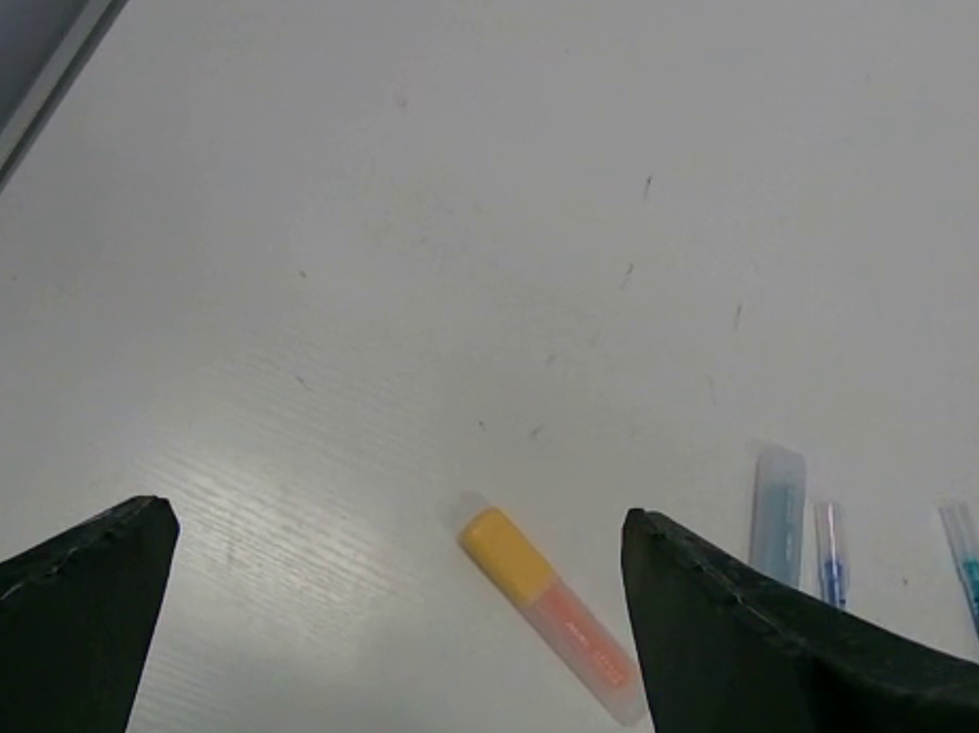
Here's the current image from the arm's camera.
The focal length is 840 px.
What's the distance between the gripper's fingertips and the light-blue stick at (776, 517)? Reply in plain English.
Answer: Measured from the fingertips, the light-blue stick at (776, 517) is 32.0 centimeters away.
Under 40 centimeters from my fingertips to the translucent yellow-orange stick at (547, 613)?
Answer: yep
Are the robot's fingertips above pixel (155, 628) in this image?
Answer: Yep.
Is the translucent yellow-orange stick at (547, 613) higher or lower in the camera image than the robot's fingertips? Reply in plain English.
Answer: In the camera image, the translucent yellow-orange stick at (547, 613) appears lower than the robot's fingertips.
